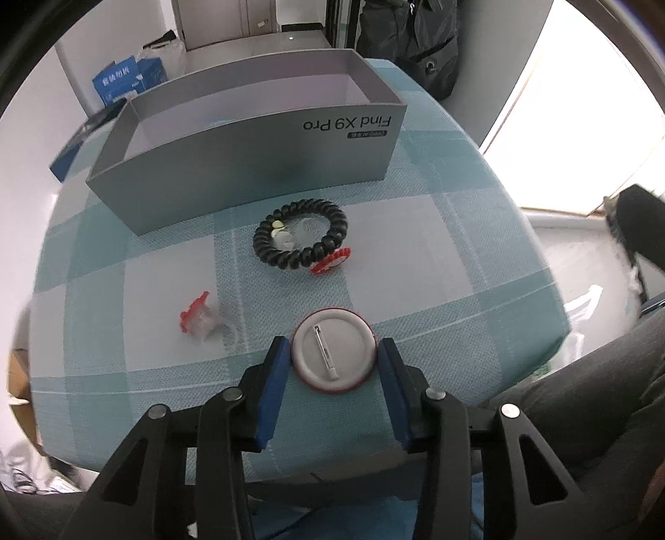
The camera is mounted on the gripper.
Input: Need depth of the round flat pin badge at (332, 351) from the camera. In inches, please. Number only.
Output: 4.6
Input: what is distance between pixel (299, 331) and the round flat pin badge at (332, 351)
In inches, please. Number only.
Output: 0.7
Input: how far between the grey open cardboard box at (249, 164) and pixel (259, 349)
In inches, please. Number only.
Output: 3.8
Input: distance from camera to the small red toothed clip at (332, 261)? In inches, please. Number only.
Output: 4.9
Input: Which has the larger distance to the camera, the grey open cardboard box at (249, 164) or pixel (251, 208)?
Output: pixel (251, 208)
Input: what's the real distance the small red toothed clip at (332, 261) to pixel (354, 472)
In inches, please. Number only.
Output: 19.1
